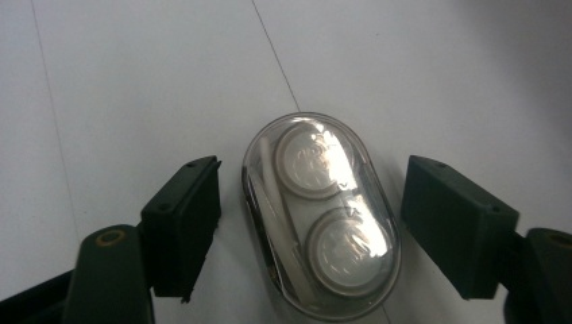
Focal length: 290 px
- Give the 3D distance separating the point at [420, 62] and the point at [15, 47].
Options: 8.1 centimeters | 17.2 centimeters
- 17.2 centimeters
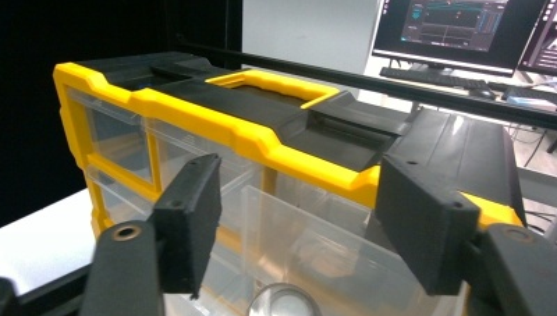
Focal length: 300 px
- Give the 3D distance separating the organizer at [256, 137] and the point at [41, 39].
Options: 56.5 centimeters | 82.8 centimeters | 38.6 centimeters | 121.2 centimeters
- 121.2 centimeters
